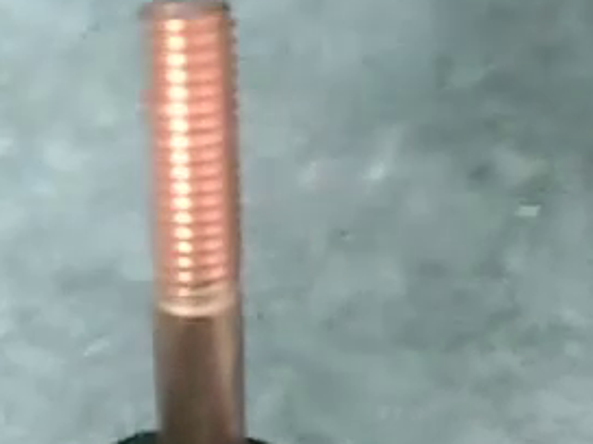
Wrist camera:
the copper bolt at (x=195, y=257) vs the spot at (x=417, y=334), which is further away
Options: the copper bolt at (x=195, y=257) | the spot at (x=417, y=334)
the spot at (x=417, y=334)
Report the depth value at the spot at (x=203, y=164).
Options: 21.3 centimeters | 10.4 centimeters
10.4 centimeters
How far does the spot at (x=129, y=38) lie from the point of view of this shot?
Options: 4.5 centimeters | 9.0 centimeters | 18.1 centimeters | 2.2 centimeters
18.1 centimeters
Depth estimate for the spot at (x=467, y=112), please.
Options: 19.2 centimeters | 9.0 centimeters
19.2 centimeters
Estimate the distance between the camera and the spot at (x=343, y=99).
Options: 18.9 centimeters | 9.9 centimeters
18.9 centimeters
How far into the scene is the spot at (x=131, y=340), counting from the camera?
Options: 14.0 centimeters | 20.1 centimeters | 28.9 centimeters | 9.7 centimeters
20.1 centimeters
